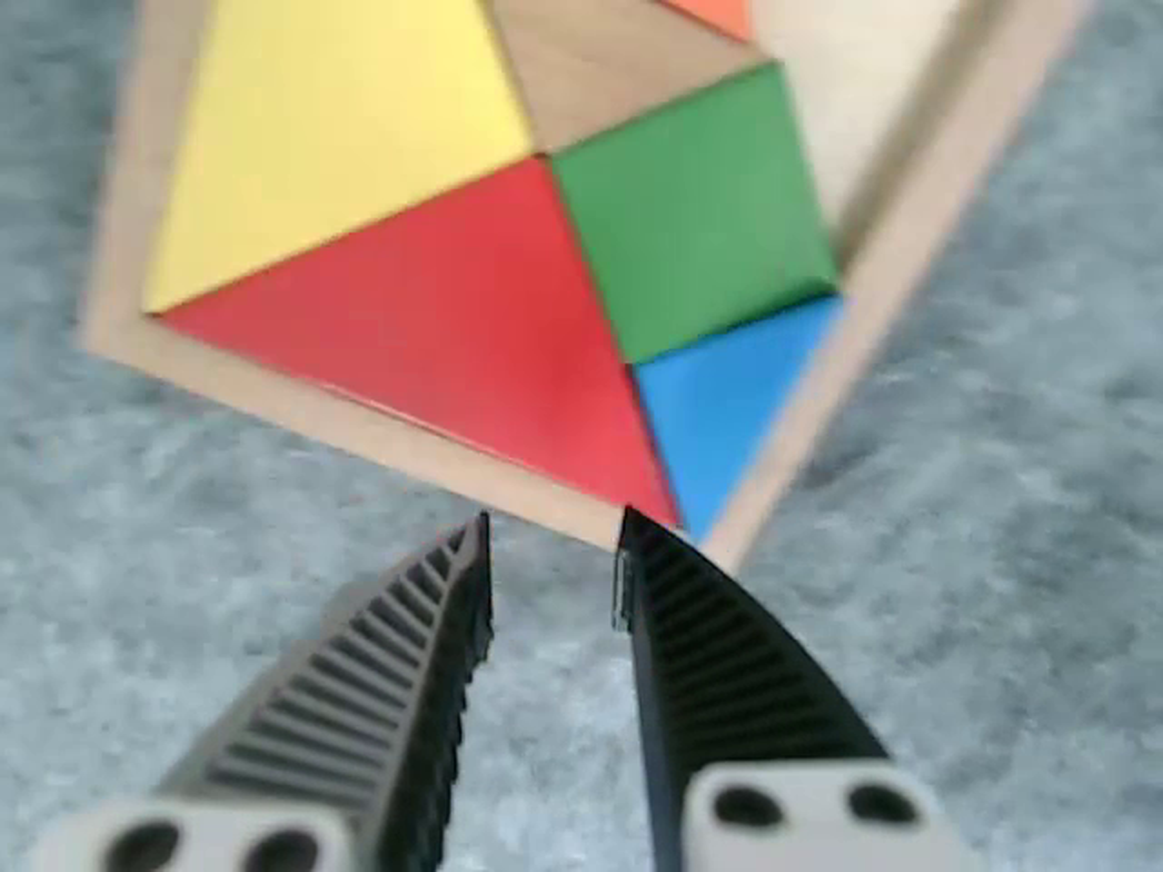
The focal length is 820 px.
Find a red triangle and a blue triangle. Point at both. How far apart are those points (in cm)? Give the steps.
Red triangle: pixel (455, 317), depth ~ 13.4 cm
Blue triangle: pixel (716, 391), depth ~ 14.1 cm
Difference in the image plane ~ 4.5 cm
Depth difference = 14.1 - 13.4 = 0.7 cm
Distance = sqrt(difference in the image plane**2 + depth difference**2) = sqrt(4.5**2 + 0.7**2) = 4.6 cm
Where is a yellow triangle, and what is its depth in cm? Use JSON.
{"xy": [340, 113], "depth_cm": 12.2}
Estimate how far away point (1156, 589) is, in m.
0.163
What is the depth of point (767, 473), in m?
0.148
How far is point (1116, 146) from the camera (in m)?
0.133
